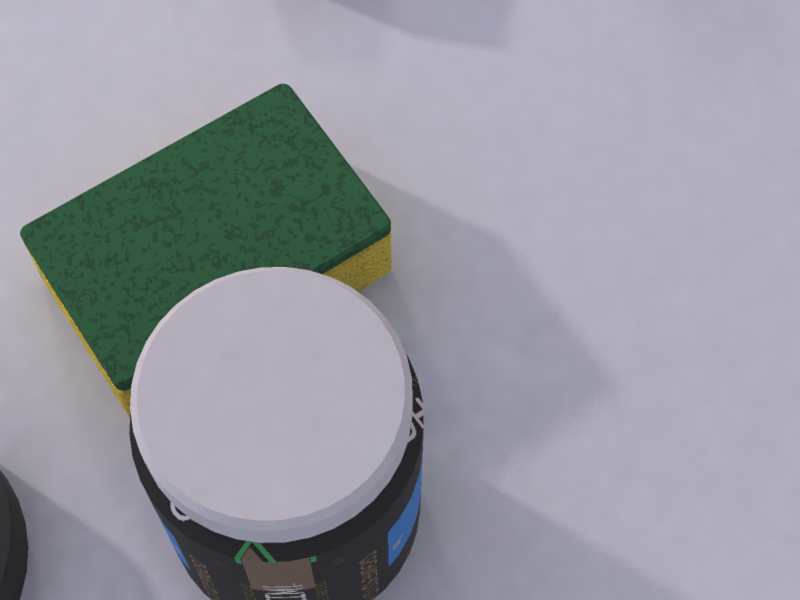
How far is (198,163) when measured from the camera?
1.619 feet

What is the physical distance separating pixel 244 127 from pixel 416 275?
0.253 feet

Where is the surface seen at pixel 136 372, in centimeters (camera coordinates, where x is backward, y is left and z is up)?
(-39.0, 6.8, -1.9)

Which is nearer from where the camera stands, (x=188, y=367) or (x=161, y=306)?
(x=188, y=367)

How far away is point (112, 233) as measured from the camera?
0.483m

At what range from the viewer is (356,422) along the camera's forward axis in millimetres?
383

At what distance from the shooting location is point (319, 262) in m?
0.478

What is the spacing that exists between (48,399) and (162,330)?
11.9cm

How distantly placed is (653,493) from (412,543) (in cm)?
8.0

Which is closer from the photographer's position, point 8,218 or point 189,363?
point 189,363

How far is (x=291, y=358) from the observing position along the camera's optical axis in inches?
15.36

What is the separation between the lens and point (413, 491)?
1.369ft

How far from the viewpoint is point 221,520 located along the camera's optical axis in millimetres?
374

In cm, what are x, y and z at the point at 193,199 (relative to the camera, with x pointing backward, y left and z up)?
(-48.8, 6.7, 3.3)

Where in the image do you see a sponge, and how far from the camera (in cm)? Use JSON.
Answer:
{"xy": [206, 226], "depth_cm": 48.4}

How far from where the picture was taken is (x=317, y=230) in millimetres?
483

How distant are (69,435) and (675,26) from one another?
26.4cm

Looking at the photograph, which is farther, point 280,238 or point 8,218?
point 8,218
